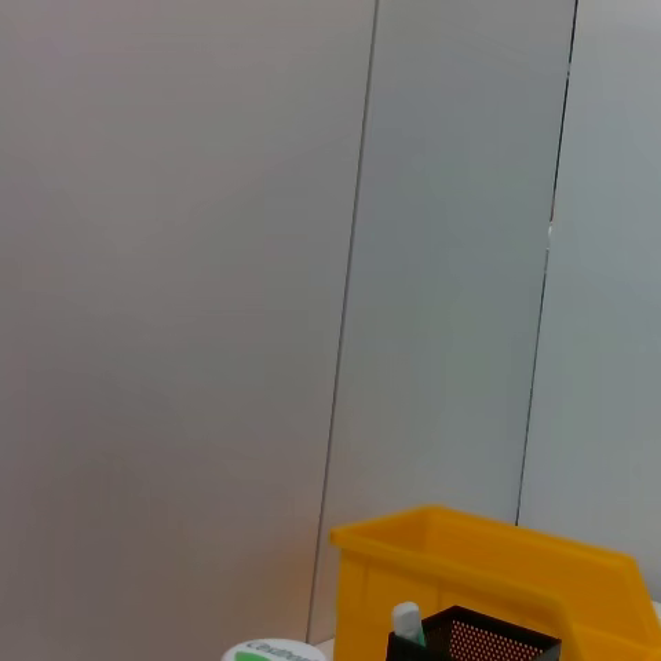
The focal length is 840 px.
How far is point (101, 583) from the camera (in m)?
0.52
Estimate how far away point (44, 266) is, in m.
0.45
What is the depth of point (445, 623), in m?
0.50
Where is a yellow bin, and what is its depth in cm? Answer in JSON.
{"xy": [496, 579], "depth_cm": 54.1}
